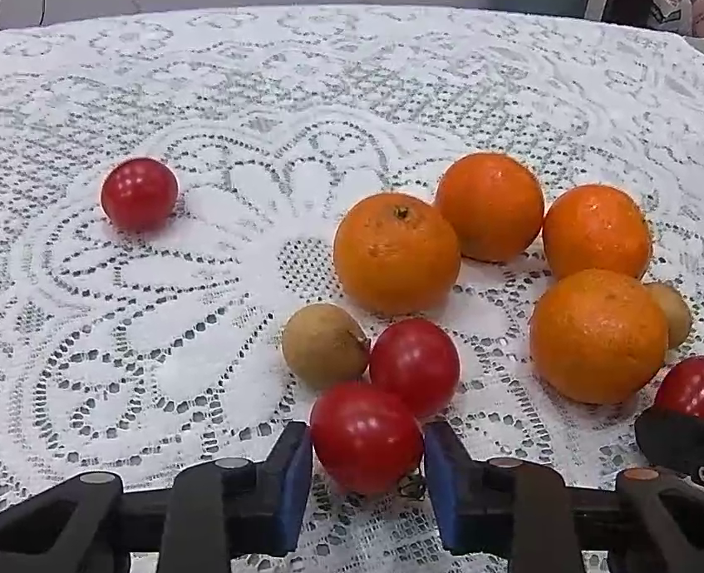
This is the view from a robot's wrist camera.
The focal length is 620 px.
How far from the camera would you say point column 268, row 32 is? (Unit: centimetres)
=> The depth is 41.8 centimetres.
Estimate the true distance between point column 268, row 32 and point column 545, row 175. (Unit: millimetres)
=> The distance is about 231 millimetres.
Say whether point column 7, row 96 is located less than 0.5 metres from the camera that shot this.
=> Yep.
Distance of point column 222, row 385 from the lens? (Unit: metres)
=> 0.198 metres from the camera.
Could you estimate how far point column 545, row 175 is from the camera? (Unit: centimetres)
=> The depth is 31.0 centimetres.
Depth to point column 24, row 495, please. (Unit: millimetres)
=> It's about 161 millimetres away.
